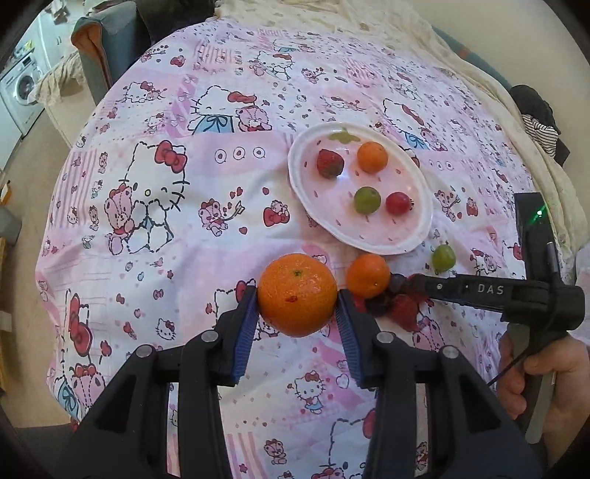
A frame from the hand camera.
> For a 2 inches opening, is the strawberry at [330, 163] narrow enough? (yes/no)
yes
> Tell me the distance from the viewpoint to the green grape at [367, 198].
Looking through the camera, the green grape at [367, 198] is about 9.7 inches away.
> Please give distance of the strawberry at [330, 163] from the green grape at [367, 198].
In the real scene, the strawberry at [330, 163] and the green grape at [367, 198] are separated by 2.3 inches, point to point.
